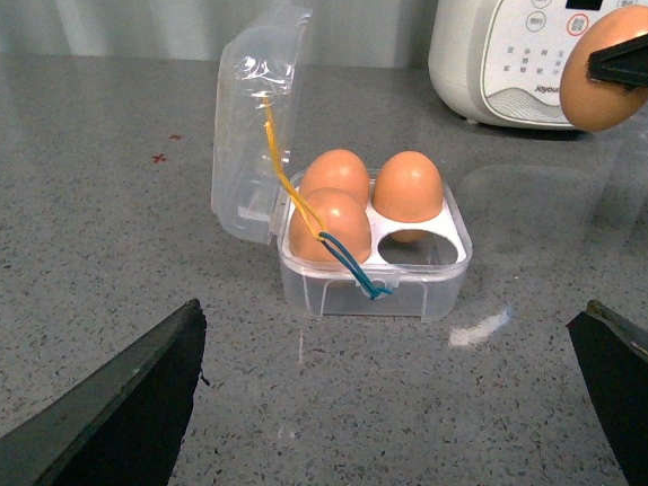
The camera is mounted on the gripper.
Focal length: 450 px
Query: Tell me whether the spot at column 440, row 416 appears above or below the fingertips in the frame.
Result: below
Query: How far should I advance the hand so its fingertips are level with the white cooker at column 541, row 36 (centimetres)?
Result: 35.1 cm
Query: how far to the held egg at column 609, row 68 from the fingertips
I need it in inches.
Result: 6.6 in
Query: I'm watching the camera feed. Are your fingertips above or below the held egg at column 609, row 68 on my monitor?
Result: below
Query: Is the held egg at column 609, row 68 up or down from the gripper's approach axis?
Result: up
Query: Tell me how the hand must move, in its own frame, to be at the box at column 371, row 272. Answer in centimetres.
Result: right: 0.3 cm; down: 6.0 cm; forward: 9.9 cm
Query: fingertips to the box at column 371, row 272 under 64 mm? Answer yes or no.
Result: no
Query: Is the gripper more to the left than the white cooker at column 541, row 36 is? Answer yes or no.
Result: yes
